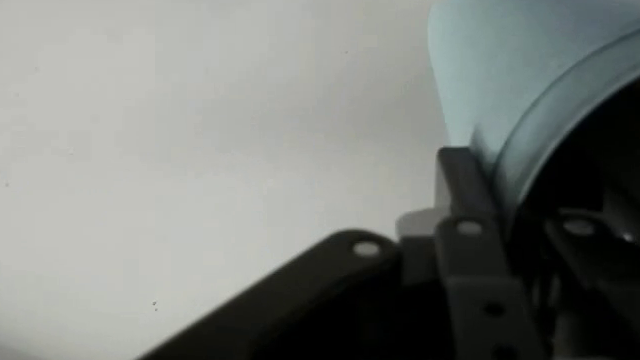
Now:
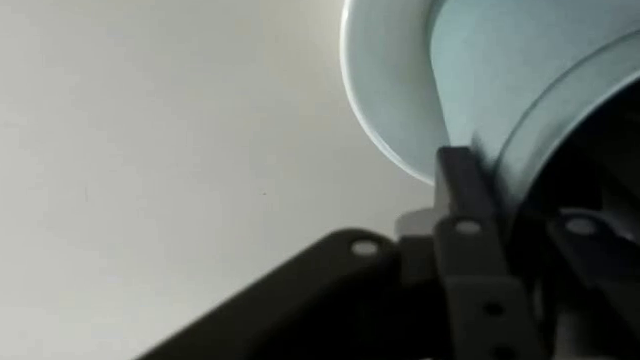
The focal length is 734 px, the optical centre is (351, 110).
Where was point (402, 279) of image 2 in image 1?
on the gripper
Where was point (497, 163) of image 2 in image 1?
on the gripper
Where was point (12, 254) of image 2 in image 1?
[147, 128]
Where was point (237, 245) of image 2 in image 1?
[326, 101]
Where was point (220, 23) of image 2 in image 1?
out of view
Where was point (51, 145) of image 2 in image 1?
[177, 26]
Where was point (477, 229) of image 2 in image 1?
on the gripper
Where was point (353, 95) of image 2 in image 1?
out of view
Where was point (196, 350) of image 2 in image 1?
on the gripper
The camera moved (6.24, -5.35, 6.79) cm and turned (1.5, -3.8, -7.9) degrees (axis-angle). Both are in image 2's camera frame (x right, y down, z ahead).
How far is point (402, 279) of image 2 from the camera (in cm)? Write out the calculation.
In image 1: it moves with the camera, so can't triangulate
Estimated depth: about 12.2 cm
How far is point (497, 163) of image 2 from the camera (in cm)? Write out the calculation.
In image 1: it moves with the camera, so can't triangulate
Estimated depth: about 15.5 cm
